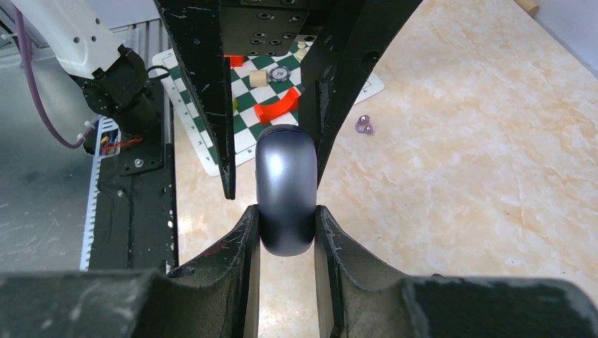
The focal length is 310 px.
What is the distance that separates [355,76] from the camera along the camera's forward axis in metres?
0.126

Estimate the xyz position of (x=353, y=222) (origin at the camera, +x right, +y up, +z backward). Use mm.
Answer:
(73, -69, -412)

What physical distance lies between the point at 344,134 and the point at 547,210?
11.50 inches

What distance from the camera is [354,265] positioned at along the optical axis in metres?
0.079

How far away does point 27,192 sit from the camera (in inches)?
18.66

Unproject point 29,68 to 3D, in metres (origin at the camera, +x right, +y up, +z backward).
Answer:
(-0.313, 0.119, -0.350)

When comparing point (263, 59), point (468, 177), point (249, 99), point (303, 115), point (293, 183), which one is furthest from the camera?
point (263, 59)

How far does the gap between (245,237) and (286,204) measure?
0.029 m

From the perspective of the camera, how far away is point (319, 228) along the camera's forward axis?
11.5 centimetres

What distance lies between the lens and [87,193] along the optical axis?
46.5 centimetres

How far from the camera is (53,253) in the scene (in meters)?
0.420

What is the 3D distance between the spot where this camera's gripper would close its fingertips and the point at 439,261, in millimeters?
304

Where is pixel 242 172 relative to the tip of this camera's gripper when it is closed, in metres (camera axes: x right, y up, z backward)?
(-0.083, 0.018, -0.317)

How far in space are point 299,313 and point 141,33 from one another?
2.156 feet

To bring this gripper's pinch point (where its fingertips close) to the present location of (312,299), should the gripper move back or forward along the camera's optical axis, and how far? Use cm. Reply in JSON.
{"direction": "forward", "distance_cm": 22.0}

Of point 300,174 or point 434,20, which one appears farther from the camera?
point 434,20

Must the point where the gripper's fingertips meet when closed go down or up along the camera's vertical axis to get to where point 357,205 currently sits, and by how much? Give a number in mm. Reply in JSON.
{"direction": "down", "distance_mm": 27}

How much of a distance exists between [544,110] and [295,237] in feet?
1.752

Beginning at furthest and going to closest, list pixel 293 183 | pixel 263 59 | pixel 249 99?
pixel 263 59 → pixel 249 99 → pixel 293 183

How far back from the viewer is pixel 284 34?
0.145 m

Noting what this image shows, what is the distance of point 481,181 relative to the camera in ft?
1.396

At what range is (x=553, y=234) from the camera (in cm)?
38.1

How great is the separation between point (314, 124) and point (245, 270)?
0.278ft

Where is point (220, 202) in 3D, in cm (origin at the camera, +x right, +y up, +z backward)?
(-11.5, -4.6, -44.4)

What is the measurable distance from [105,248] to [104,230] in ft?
0.091

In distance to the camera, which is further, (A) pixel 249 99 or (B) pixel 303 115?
(A) pixel 249 99

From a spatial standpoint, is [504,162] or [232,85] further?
[232,85]
